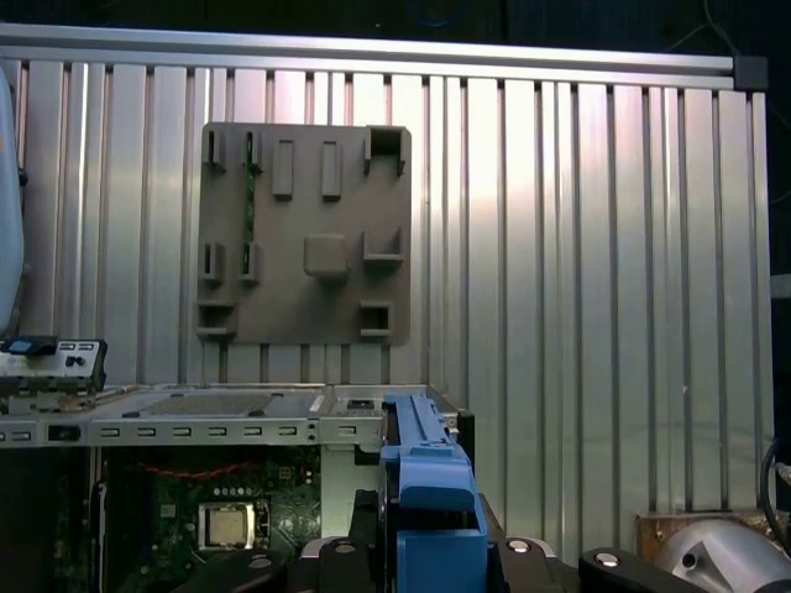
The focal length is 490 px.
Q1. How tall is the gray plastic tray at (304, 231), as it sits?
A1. 14.5 cm

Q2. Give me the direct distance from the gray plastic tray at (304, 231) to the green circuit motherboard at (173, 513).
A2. 29.0 cm

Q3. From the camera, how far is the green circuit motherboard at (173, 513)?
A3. 44.7 cm

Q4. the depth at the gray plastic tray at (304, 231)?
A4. 47.6 cm

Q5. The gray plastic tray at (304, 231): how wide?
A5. 20.3 cm

